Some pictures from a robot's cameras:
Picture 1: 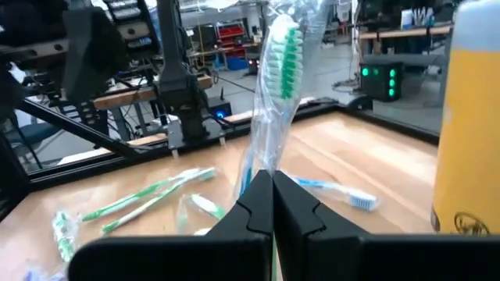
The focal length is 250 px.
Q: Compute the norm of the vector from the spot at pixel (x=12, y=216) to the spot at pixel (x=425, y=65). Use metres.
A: 3.69
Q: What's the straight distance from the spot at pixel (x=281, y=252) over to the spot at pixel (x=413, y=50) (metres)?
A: 3.90
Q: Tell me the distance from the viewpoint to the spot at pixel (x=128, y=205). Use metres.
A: 0.40
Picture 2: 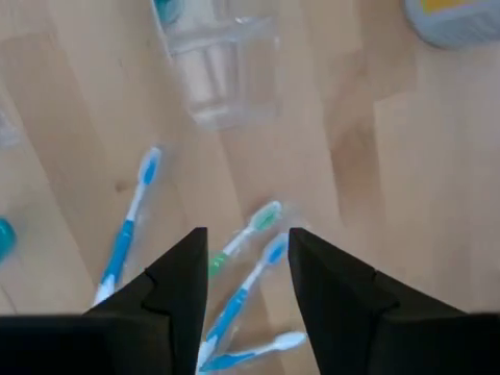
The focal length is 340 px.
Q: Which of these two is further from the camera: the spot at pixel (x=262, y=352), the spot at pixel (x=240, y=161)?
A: spot at pixel (x=262, y=352)
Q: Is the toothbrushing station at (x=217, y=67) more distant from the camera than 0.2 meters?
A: Yes.
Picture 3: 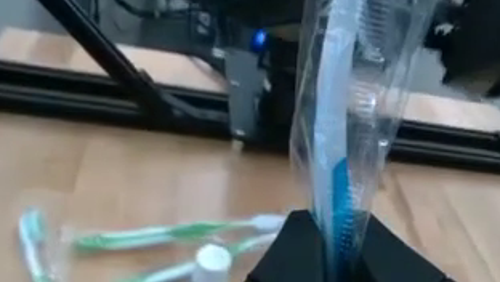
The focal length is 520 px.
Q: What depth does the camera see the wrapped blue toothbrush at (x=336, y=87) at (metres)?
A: 0.09
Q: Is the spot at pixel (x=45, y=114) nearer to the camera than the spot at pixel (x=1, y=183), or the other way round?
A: spot at pixel (x=1, y=183)
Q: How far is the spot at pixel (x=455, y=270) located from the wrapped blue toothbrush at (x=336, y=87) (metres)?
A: 0.48
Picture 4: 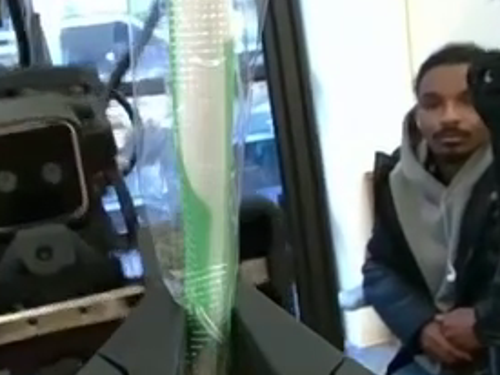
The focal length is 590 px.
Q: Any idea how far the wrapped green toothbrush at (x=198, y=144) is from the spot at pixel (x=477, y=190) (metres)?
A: 1.42
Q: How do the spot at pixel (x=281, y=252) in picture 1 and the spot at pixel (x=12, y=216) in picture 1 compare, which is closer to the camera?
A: spot at pixel (x=281, y=252) in picture 1
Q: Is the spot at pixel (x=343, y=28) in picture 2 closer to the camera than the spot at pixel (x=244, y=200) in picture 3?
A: Yes.
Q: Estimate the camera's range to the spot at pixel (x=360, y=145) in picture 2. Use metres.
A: 0.32
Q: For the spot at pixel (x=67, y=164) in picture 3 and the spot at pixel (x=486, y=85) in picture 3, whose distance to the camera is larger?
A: spot at pixel (x=67, y=164) in picture 3
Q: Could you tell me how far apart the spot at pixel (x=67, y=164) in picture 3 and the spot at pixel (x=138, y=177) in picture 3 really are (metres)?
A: 0.07
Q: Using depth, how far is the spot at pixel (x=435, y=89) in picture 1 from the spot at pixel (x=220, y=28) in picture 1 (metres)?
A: 4.04
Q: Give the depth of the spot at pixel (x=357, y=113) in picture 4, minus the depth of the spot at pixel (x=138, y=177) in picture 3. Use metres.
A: 2.46
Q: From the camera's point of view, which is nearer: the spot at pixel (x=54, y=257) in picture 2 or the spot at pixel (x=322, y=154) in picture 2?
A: spot at pixel (x=54, y=257) in picture 2
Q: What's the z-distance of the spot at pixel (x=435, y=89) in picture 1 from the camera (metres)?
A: 3.44
